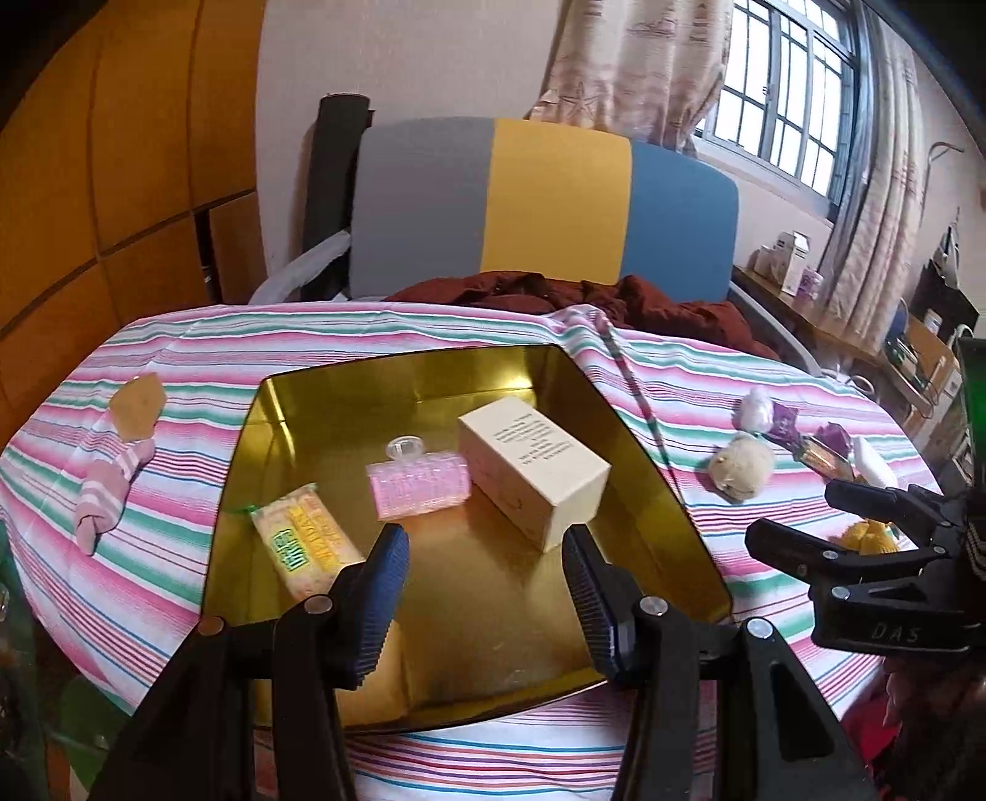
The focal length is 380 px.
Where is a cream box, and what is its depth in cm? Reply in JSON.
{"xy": [530, 469], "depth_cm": 22.2}
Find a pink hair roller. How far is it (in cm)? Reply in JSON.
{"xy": [416, 487], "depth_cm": 23.5}
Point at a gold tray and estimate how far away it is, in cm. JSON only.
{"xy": [401, 382], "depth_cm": 33.2}
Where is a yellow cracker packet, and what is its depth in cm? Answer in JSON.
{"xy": [305, 543], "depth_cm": 20.4}
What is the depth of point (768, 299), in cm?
93.1
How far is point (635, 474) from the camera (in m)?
0.25
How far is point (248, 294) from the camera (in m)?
1.14
